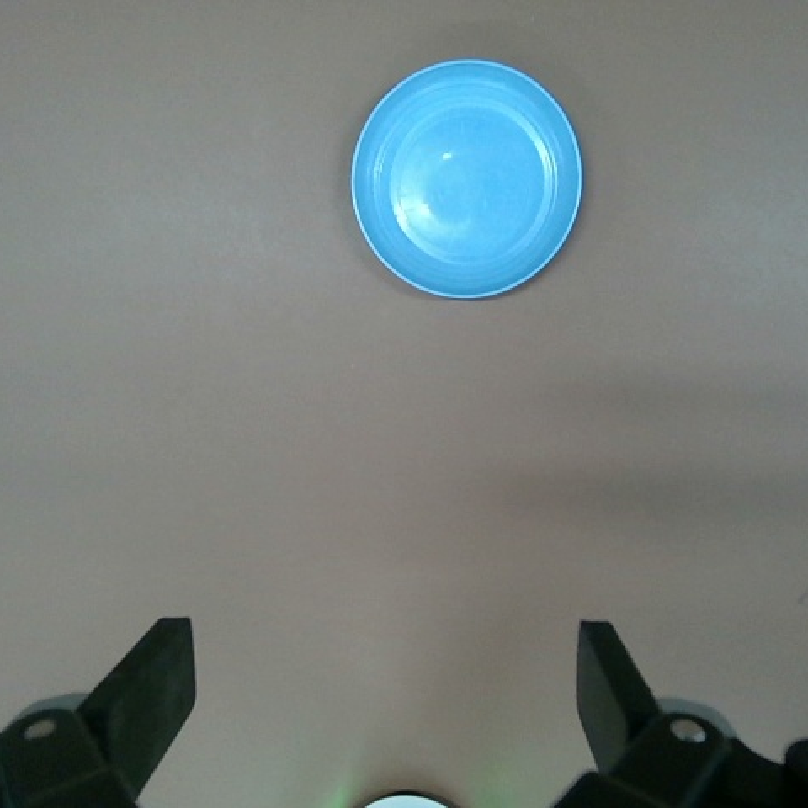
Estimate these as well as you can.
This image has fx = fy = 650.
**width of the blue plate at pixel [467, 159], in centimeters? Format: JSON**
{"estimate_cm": 19.8}

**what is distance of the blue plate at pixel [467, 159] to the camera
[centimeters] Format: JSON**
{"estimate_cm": 57.7}

